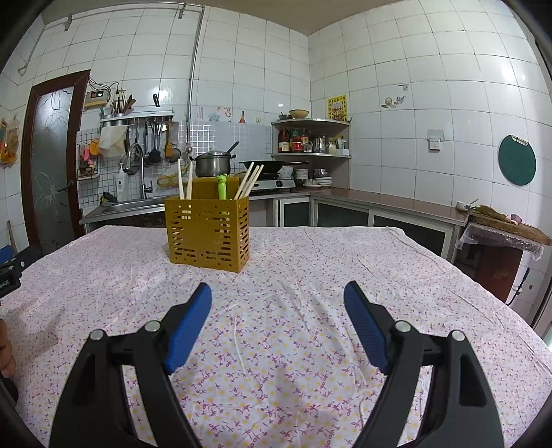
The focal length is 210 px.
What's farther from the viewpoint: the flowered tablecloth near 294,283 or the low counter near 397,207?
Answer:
The low counter
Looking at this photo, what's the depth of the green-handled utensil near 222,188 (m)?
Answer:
0.403 meters
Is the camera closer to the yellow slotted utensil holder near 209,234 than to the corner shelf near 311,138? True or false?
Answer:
True
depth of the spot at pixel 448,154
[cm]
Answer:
110.9 centimeters
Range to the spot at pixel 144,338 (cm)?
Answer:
6.1 centimeters
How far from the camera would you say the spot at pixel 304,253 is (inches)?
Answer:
18.2 inches
